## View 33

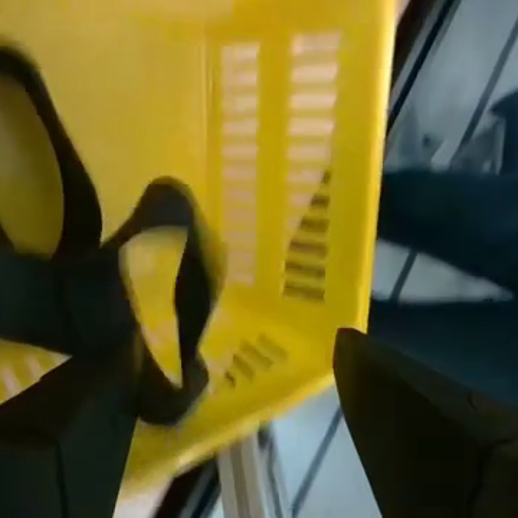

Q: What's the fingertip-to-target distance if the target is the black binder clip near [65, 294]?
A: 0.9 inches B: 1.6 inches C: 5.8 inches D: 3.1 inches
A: B
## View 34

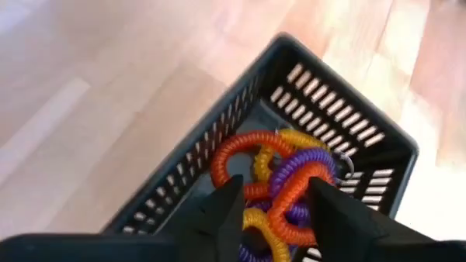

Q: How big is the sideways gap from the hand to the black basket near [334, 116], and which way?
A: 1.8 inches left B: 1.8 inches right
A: B
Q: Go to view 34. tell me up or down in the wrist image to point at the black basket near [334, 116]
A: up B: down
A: A
